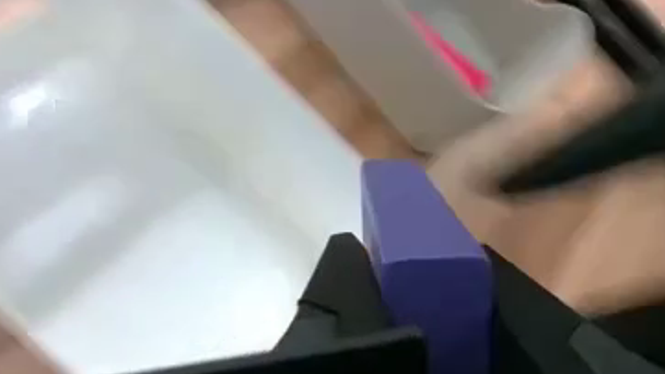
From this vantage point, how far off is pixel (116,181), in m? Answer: 0.32 metres
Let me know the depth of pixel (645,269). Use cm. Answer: 44 centimetres
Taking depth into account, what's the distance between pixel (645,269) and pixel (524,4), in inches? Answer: 9 inches
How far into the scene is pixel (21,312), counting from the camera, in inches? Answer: 11 inches
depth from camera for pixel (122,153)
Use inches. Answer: 13 inches
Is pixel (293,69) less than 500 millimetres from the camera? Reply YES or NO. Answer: YES
